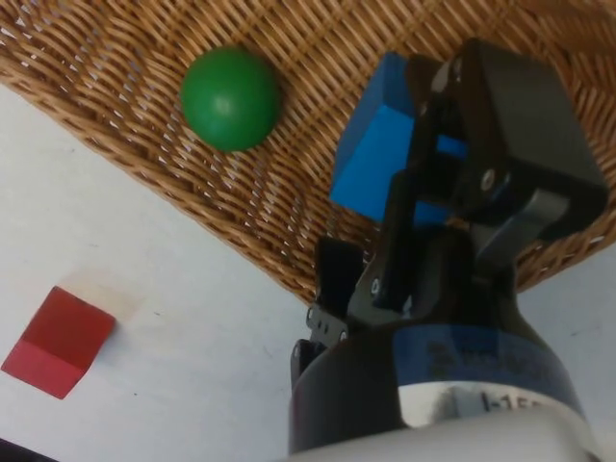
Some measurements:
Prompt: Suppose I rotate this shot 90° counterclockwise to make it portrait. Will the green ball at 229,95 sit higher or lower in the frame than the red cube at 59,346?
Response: higher

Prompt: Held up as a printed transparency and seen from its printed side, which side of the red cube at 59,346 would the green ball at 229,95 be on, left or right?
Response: right

